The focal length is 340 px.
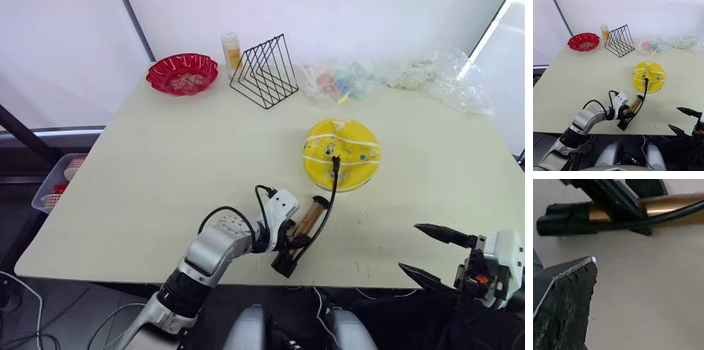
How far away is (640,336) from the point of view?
0.239 meters

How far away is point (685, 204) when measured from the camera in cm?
28.0

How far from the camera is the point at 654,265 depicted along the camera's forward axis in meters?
0.277

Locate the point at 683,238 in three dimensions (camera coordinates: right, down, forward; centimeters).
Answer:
(5.8, -2.3, 29.1)

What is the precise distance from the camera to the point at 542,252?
31.3 centimetres

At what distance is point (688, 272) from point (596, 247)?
0.086 m

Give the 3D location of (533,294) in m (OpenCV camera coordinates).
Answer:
(-0.017, 0.006, 0.074)

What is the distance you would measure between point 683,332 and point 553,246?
0.146 m

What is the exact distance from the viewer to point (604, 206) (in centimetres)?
28.2

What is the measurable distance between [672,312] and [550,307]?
18.1cm

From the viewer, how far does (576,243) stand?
31.3cm

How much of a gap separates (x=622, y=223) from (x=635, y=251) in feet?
0.090

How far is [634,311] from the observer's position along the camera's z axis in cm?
25.3

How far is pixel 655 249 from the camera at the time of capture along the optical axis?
28.8cm

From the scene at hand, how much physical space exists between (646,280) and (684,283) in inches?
1.22

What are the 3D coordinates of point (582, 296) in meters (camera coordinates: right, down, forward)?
(-0.009, 0.008, 0.094)

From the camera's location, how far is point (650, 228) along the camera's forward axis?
29.6 cm
